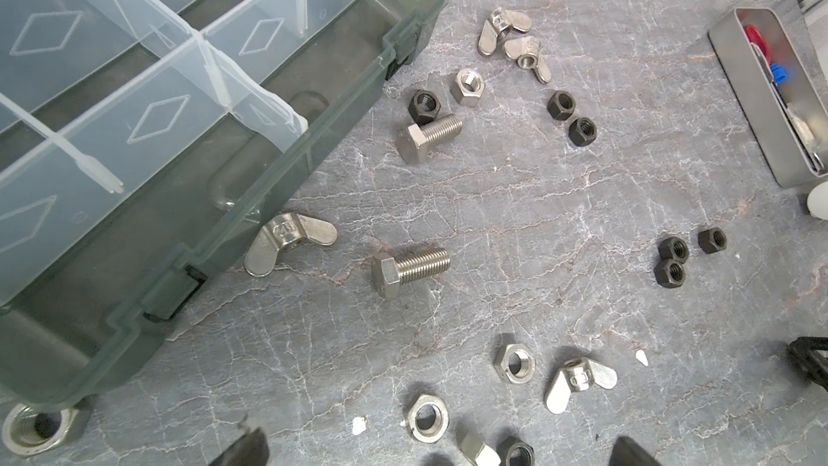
Q: If the robot turned its wrist camera as little as possible so that the silver nut located at (39, 428) just slipped out of view, would it turn left or right? Return JSON.
A: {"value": "right"}
Q: Would the right arm have the shorter reach to the silver nut located at (39, 428), if arms stood at the photo's left and right edges? Return JSON.
A: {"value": "no"}
